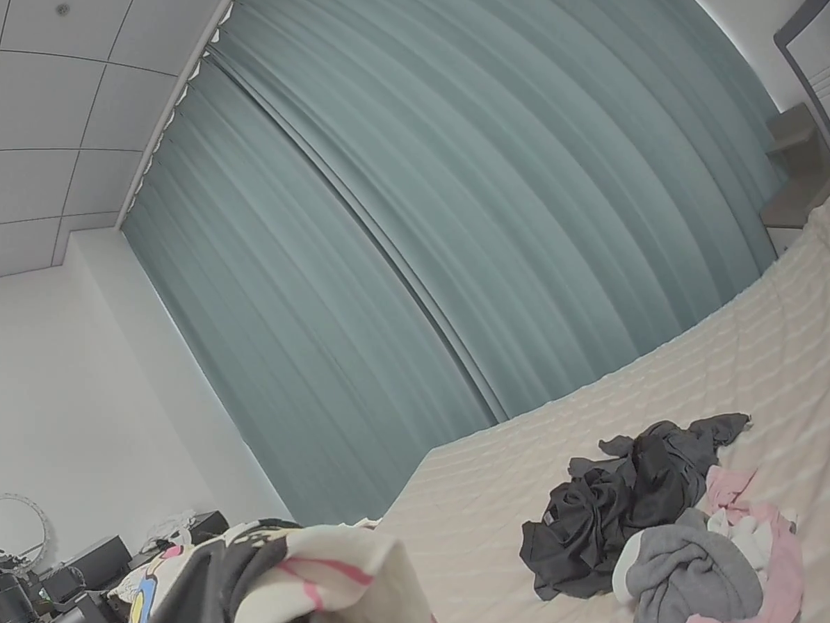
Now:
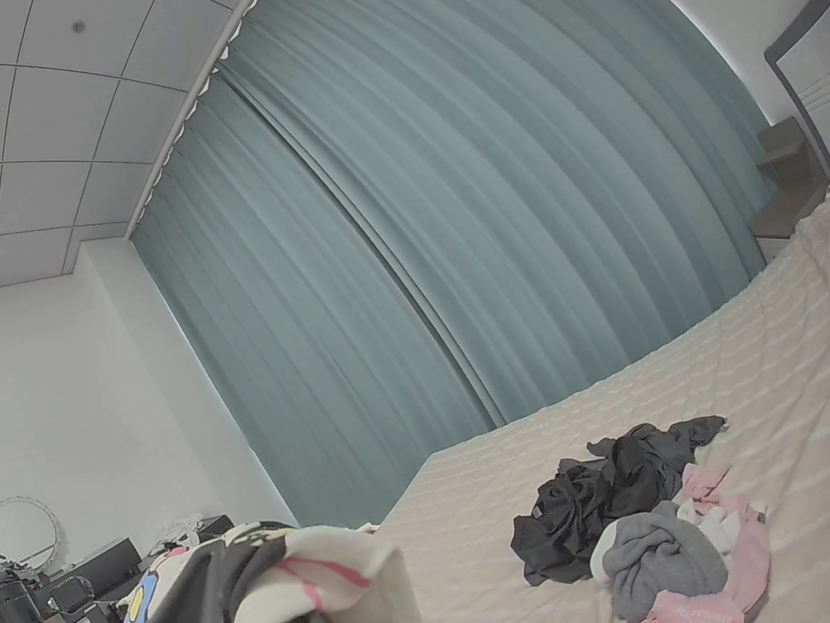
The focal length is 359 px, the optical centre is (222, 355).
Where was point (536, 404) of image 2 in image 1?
[541, 399]
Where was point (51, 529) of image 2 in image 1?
[40, 527]
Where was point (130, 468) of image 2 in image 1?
[121, 464]
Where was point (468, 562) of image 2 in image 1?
[472, 572]
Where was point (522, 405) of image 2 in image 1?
[526, 400]
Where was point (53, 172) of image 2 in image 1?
[39, 160]
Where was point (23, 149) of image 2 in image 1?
[8, 137]
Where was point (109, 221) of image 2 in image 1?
[98, 210]
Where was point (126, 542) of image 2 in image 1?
[116, 540]
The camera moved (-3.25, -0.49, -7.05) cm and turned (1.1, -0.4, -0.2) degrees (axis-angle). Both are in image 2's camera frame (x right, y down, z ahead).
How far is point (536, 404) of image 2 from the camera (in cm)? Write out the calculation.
Match in image 1: (541, 399)
Lens distortion: too large to triangulate
Estimated depth ~ 119.2 cm
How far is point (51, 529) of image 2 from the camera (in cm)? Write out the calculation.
Match in image 1: (40, 527)
Lens distortion: too large to triangulate
Estimated depth ~ 201.4 cm
